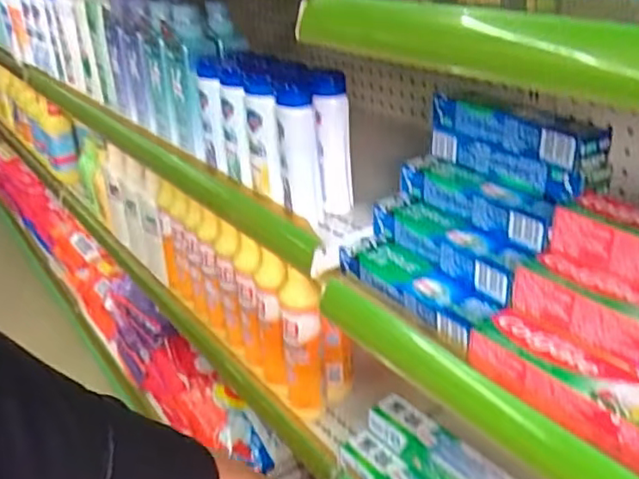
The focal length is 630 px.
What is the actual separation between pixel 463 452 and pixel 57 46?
1.096 m

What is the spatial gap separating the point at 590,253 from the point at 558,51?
8.67 inches

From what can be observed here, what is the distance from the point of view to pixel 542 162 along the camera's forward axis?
0.564 meters

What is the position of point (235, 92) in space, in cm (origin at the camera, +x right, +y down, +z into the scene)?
(-9.5, -16.7, 70.8)

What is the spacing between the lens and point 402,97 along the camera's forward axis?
38.14 inches

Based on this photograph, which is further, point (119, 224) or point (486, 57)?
point (119, 224)

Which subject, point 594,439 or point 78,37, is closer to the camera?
point 594,439

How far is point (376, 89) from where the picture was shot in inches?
39.31

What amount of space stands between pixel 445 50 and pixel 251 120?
329mm

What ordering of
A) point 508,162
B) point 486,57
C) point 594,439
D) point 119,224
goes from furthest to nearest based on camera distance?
point 119,224, point 508,162, point 594,439, point 486,57

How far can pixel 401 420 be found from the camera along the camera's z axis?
75.8 cm

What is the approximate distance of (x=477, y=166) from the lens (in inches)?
24.56

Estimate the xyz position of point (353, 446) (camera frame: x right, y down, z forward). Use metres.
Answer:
(0.043, 0.253, 0.771)

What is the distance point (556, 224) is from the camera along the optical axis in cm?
52.2

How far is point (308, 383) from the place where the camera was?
865 millimetres

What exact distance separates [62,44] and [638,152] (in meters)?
1.065

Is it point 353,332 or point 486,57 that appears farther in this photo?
point 353,332

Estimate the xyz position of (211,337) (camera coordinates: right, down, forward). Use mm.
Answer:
(-179, 164, 1064)

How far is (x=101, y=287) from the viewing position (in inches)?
67.75

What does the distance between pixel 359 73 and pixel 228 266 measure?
0.371 metres

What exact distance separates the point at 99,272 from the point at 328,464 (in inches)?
47.40

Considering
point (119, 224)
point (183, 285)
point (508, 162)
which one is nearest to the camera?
point (508, 162)

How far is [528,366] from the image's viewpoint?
1.519ft
